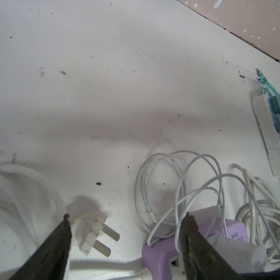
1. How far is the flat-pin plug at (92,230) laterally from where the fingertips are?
Best guess: 3.1 centimetres to the left.
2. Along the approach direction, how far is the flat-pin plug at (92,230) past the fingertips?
That'd be 4.4 centimetres.
